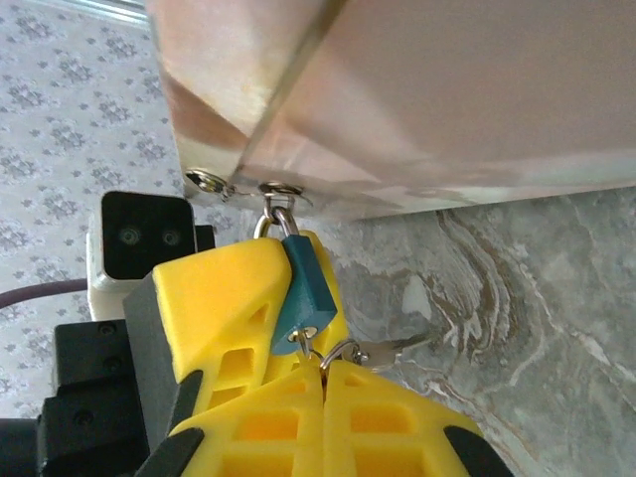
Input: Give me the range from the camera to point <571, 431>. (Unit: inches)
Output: 3.9 inches
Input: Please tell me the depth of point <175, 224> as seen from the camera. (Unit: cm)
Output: 18.5 centimeters
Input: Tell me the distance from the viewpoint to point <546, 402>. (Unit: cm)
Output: 10.6 centimeters
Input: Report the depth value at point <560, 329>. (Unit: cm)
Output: 10.3 centimeters
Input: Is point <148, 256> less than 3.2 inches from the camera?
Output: no
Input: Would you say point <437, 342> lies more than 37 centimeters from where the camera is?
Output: no
